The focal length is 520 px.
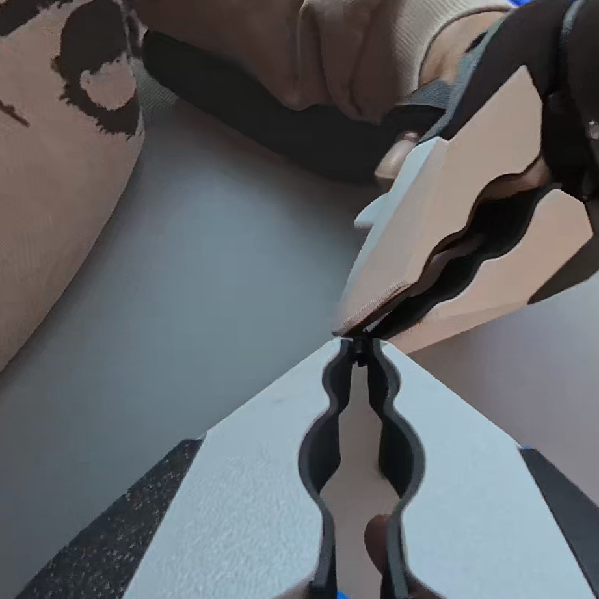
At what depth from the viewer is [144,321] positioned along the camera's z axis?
0.238 m

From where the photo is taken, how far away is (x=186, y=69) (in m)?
0.339

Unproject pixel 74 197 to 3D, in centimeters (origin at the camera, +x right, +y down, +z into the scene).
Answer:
(-8.9, -3.7, 24.2)

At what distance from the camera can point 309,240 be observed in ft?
0.938

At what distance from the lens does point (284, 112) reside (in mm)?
329

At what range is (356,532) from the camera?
0.184m

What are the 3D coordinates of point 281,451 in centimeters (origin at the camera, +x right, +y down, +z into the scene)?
(-0.2, 2.8, 9.1)

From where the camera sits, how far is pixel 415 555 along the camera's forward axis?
67 millimetres

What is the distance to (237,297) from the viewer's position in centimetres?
25.4

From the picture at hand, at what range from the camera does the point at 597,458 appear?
0.216 m

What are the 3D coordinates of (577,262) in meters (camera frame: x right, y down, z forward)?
(0.101, -0.012, 0.181)

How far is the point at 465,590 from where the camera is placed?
61 mm
